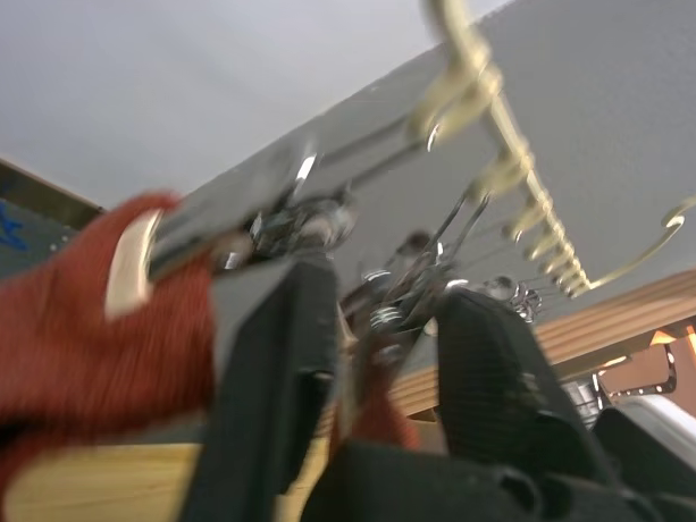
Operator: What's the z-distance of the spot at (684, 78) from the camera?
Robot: 543 mm or so.
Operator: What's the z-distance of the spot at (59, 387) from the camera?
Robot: 93 mm or so.
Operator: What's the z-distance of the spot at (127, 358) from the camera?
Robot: 95 mm or so.
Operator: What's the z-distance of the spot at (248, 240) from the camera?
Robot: 104 mm or so.
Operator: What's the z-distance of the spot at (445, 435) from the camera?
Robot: 79 mm or so.
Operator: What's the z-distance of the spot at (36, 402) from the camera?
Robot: 92 mm or so.
